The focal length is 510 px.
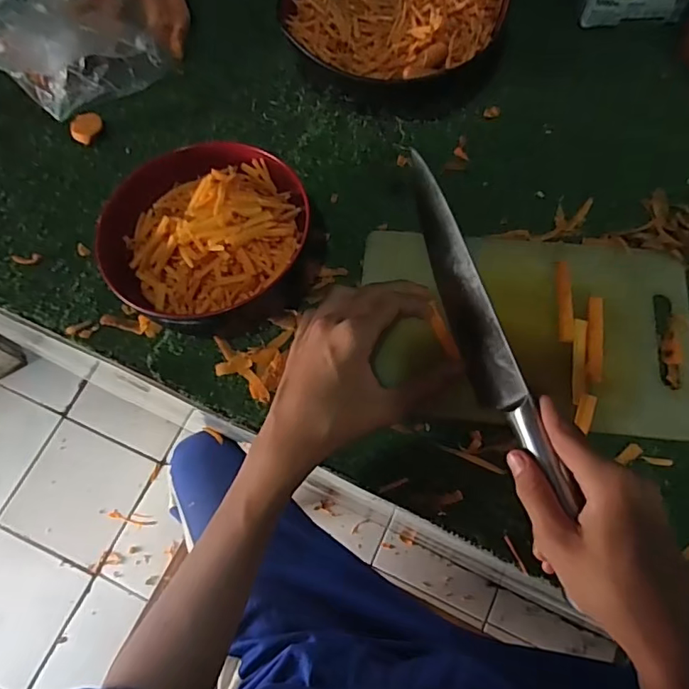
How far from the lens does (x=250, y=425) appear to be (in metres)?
0.368

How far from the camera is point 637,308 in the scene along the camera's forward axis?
1.231ft

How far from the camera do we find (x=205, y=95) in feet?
1.603

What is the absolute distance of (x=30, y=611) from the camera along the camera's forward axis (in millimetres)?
1303

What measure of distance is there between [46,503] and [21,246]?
1214 mm

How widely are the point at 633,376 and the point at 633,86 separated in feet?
0.928

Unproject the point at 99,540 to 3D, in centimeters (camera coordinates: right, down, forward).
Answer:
(-63.5, 51.6, 134.5)

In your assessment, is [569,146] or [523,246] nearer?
[523,246]

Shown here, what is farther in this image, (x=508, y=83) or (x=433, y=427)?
(x=508, y=83)

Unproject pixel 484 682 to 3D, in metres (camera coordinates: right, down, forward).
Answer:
(0.130, 0.311, 0.451)

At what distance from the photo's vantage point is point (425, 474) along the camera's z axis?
0.347 m

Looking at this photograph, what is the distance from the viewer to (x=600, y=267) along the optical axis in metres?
0.388

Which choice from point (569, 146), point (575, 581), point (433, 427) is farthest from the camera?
point (569, 146)

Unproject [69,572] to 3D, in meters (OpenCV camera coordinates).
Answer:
(-0.702, 0.587, 1.321)

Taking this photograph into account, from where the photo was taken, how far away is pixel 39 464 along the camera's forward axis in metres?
1.422

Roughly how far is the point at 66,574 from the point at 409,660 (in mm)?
1176

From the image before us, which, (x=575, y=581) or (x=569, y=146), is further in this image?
(x=569, y=146)

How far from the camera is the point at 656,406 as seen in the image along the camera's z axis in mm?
350

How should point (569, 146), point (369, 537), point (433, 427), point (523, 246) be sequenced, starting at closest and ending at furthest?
1. point (433, 427)
2. point (523, 246)
3. point (569, 146)
4. point (369, 537)

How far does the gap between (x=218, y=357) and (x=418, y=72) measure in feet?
0.873

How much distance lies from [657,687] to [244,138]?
482mm

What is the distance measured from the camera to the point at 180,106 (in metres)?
0.485

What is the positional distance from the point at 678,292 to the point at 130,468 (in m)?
1.357
